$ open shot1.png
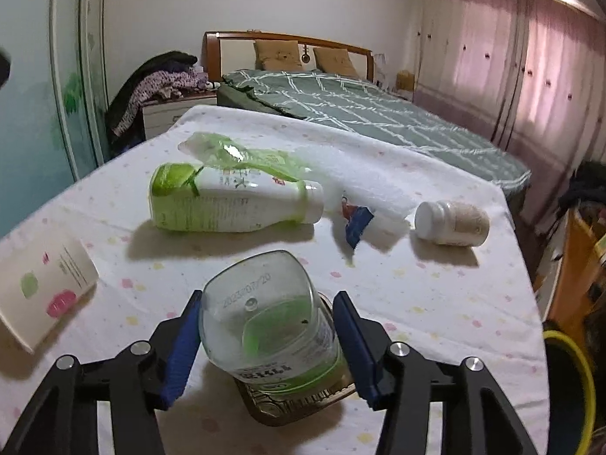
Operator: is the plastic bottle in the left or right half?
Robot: Left
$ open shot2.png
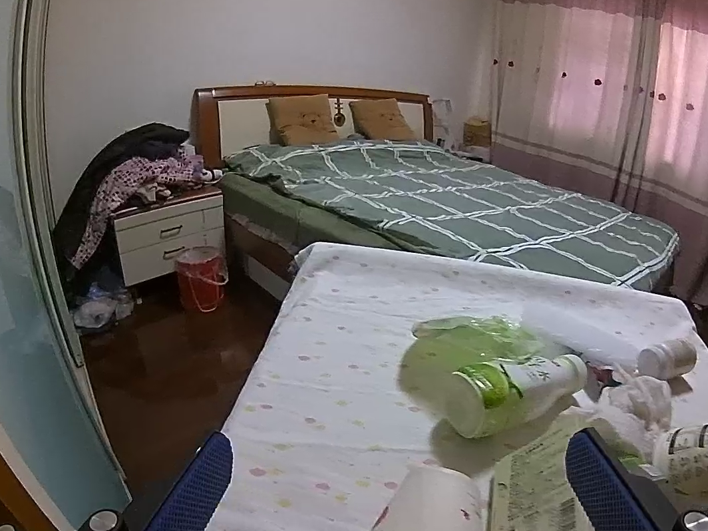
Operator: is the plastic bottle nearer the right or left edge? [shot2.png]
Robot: Right
